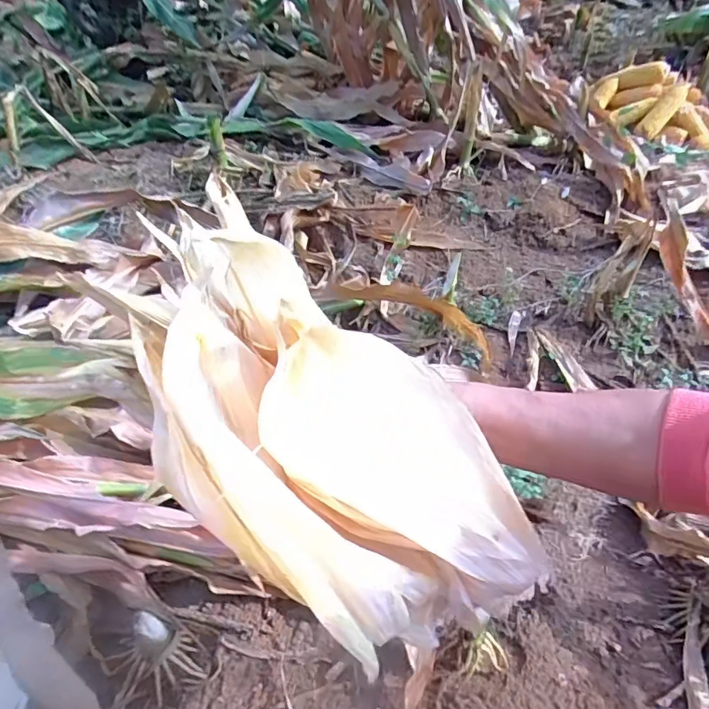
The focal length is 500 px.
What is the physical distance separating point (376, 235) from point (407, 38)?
766mm

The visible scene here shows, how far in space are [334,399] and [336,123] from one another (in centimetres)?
155.4

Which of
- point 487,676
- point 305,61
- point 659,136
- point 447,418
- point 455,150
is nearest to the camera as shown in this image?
point 447,418

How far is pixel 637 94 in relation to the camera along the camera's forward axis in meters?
1.729

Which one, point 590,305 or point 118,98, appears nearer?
point 590,305

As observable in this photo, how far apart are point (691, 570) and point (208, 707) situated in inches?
26.05

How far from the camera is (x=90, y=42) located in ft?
6.921

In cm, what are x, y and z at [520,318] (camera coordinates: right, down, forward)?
(37.2, -8.1, 112.3)

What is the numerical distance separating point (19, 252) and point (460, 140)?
1182 mm

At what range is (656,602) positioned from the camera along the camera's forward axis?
681 mm

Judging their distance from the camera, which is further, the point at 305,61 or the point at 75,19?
the point at 75,19

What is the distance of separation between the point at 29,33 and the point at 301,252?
1747mm

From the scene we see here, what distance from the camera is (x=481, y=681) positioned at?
0.585 m

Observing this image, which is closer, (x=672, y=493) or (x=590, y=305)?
(x=672, y=493)

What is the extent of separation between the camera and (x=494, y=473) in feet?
1.075

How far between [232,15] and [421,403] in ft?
7.186

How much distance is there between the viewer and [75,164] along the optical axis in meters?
1.589

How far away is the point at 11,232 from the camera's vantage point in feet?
3.091

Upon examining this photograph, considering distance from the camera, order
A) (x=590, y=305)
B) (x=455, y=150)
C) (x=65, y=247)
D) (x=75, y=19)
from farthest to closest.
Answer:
(x=75, y=19) > (x=455, y=150) > (x=590, y=305) > (x=65, y=247)

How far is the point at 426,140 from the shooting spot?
1525 mm

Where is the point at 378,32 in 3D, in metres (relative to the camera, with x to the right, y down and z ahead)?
(0.078, -1.044, 1.624)

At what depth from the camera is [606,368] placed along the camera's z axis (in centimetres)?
102.1

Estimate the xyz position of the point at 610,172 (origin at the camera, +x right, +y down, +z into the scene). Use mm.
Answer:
(744, -528, 1458)
